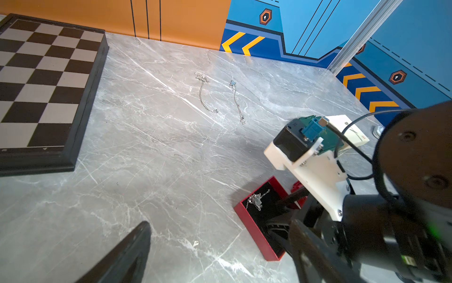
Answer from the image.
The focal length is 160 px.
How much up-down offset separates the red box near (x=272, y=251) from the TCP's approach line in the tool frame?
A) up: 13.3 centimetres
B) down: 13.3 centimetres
B
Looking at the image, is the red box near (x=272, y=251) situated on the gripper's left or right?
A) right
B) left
A
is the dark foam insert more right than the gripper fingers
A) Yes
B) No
A
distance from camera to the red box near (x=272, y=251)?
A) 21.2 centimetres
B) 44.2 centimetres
A
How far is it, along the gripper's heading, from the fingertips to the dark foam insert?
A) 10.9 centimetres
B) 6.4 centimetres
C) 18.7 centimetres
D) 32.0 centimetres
A
